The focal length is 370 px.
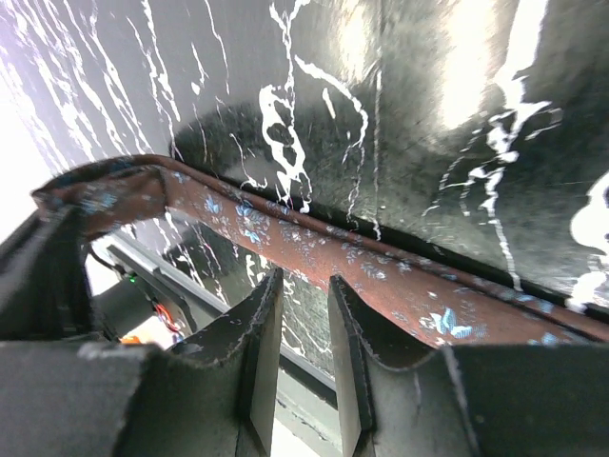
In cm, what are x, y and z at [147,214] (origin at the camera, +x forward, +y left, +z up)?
(26.0, 11.3, 1.2)

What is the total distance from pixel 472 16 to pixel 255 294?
99 mm

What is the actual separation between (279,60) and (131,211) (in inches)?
6.19

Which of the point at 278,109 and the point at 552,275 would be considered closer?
the point at 552,275

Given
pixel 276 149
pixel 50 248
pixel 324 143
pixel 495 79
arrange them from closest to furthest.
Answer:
pixel 495 79, pixel 324 143, pixel 276 149, pixel 50 248

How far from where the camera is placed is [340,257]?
0.569 ft

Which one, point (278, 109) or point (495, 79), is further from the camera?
point (278, 109)

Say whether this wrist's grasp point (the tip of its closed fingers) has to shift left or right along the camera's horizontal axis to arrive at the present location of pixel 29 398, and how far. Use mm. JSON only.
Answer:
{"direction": "left", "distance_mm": 22}

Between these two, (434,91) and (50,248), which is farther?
(50,248)

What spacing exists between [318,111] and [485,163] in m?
0.067

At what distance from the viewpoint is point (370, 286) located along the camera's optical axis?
6.67 inches

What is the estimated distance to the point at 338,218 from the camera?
175 millimetres

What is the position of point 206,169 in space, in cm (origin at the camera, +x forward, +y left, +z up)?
(23.6, 6.5, 4.0)

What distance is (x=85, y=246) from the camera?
9.04 inches

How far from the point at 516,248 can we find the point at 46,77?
0.424 m

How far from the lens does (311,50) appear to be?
0.448ft

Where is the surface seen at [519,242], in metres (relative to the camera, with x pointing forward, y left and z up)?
(0.121, -0.069, -0.003)

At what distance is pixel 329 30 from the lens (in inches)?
5.01

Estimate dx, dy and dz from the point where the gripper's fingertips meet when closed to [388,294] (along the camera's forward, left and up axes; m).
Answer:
(0.015, -0.037, -0.008)

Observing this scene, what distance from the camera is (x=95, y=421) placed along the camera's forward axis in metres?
0.030

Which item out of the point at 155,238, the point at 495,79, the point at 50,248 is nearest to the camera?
the point at 495,79

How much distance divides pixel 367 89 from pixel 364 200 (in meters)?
0.046

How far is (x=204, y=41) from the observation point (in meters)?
0.174

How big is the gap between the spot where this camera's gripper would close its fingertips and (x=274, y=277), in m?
0.016

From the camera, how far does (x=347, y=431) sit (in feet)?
0.294

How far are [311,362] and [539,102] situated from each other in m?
0.234

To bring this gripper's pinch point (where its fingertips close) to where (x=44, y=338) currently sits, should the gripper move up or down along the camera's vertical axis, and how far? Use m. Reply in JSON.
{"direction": "down", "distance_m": 0.036}
